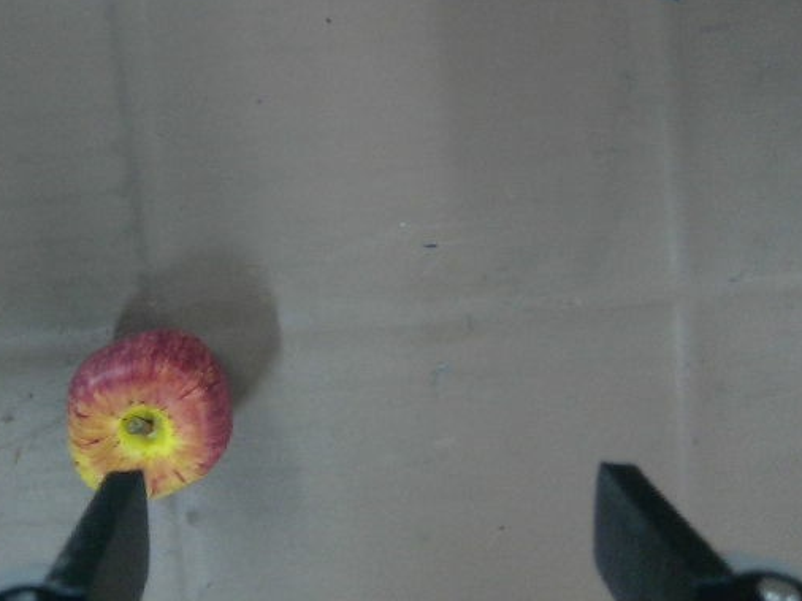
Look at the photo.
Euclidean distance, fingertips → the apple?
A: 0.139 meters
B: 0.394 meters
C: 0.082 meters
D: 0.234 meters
A
